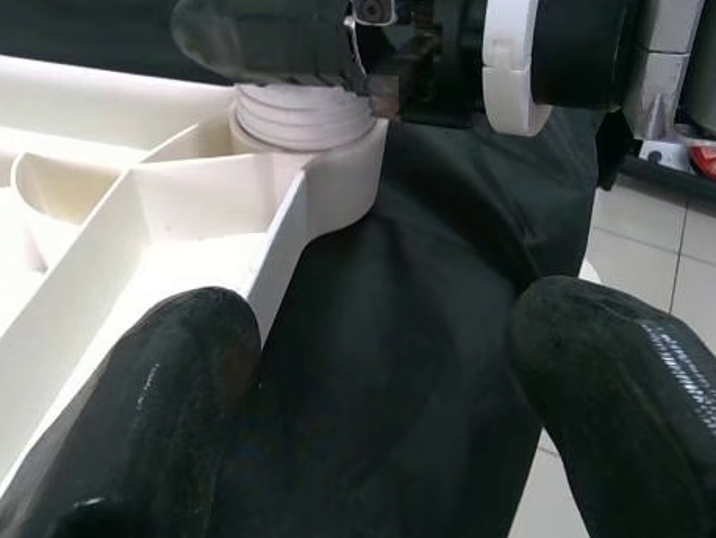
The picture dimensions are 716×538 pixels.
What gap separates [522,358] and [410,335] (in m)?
0.120

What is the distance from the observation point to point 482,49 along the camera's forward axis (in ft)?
0.480

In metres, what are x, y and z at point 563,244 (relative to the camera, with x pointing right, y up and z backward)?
(0.081, 0.009, -0.252)

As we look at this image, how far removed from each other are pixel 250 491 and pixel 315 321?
0.065m

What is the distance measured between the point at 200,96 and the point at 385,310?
9.6 centimetres

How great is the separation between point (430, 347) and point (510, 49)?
4.23 inches

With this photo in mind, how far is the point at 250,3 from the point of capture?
0.160 metres

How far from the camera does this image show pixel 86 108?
212 millimetres

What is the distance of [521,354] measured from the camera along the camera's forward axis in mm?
98

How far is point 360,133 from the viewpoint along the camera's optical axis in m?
0.205

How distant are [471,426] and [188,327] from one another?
14.3cm

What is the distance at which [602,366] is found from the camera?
76mm

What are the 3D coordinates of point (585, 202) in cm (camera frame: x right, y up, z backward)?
(9.4, 2.8, -26.7)

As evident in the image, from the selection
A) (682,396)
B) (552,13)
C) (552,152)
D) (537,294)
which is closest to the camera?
(682,396)

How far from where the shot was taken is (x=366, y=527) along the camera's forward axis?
16.9cm

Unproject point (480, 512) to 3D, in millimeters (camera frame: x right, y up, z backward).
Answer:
(36, -72, -188)

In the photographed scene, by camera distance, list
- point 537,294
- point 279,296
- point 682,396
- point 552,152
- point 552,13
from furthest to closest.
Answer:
point 552,152 > point 279,296 > point 552,13 > point 537,294 > point 682,396

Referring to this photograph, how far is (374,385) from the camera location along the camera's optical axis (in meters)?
0.203

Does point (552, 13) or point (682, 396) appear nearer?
point (682, 396)

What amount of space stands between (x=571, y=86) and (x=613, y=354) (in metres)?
0.090

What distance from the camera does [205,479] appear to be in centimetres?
7.5

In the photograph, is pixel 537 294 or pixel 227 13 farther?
pixel 227 13
